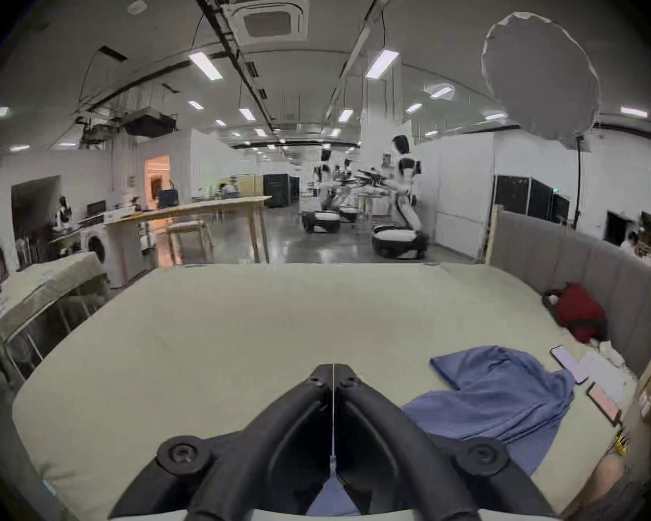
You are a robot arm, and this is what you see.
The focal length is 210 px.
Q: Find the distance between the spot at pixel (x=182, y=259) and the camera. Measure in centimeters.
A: 257.3cm.
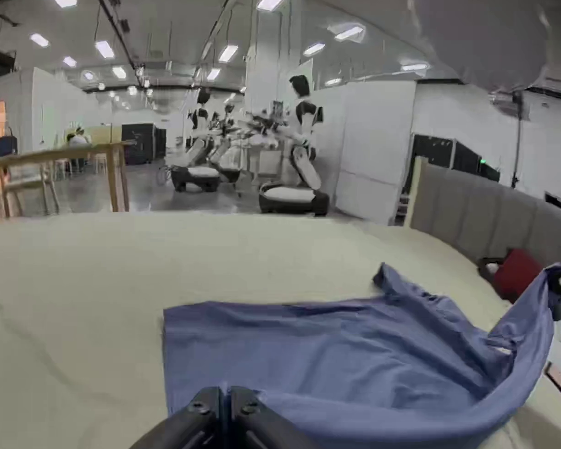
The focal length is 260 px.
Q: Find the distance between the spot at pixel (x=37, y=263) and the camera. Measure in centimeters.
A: 40.8cm.
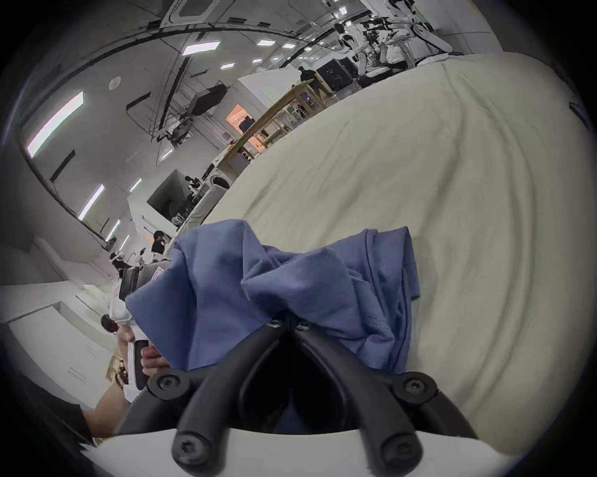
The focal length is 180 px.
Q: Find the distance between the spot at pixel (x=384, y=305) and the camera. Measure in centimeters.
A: 8.1cm.
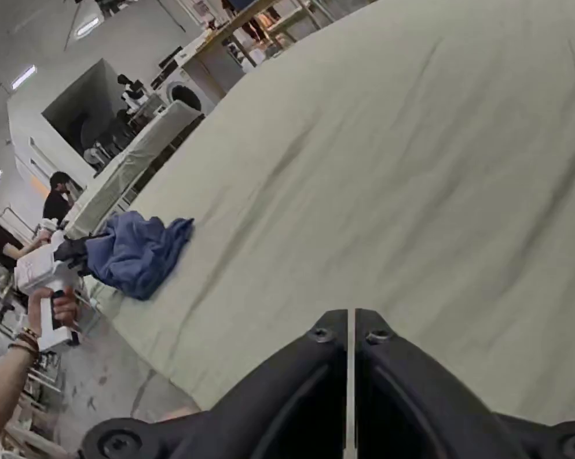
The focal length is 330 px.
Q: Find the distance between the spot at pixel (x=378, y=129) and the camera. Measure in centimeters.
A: 35.4cm.
